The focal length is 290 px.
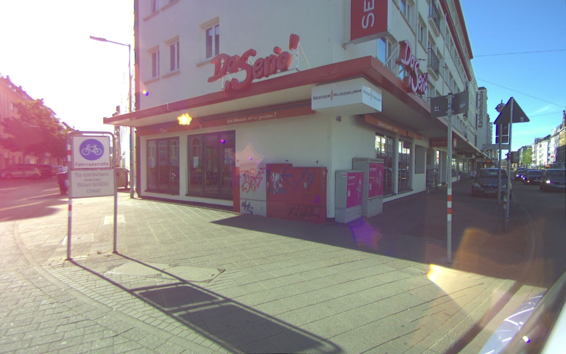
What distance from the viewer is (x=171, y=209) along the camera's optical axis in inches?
393

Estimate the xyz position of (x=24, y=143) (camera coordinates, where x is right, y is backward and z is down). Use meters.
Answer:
(-27.31, -31.44, -3.16)

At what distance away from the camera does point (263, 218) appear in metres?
8.30

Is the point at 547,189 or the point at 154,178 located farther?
the point at 547,189

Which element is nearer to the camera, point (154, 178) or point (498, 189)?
point (154, 178)

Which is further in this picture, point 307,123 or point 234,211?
point 234,211

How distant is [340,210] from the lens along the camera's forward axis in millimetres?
7930

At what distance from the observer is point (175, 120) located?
11.9 metres

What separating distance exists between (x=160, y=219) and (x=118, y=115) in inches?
224

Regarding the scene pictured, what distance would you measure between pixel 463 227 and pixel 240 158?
6685 millimetres

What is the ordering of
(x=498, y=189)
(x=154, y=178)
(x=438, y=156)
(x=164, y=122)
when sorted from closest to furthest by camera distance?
(x=164, y=122), (x=154, y=178), (x=498, y=189), (x=438, y=156)

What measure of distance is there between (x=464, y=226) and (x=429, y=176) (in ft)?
45.1

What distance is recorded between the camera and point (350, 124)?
8707 millimetres

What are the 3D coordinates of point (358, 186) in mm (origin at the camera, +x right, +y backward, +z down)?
(2241, -8254, 351)

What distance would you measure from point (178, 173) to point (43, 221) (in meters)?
4.87

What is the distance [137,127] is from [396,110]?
36.7 ft

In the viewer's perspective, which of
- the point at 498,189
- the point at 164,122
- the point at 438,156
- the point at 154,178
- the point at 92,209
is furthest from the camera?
the point at 438,156

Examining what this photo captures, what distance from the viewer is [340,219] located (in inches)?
313

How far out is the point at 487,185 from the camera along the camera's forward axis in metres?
15.5

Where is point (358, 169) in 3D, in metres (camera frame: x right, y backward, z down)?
(2.25, -8.33, -0.11)

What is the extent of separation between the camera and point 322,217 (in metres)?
7.72

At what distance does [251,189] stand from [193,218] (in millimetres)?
1940

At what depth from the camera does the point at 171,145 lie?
15.1m
